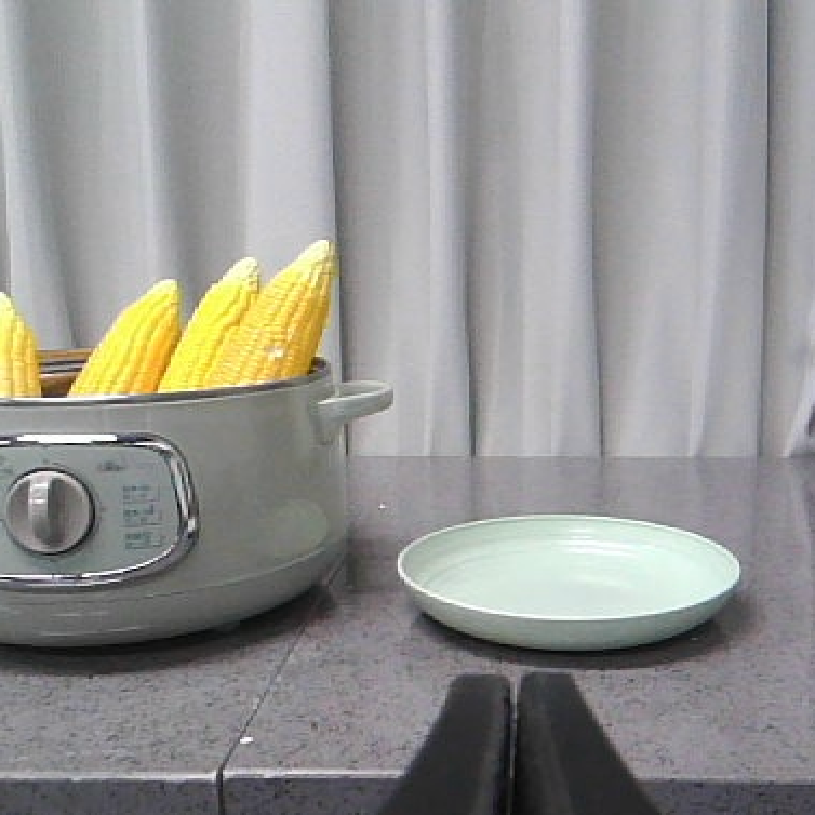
jaw tips to the pot at (52, 519) forward along the gripper's pointing direction: 366 millimetres
sideways offset of the pot at (52, 519) from fingertips: left: 213 millimetres
